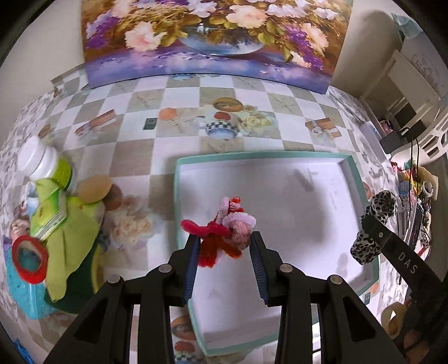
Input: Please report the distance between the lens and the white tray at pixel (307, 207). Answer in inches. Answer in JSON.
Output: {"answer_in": 8.8}
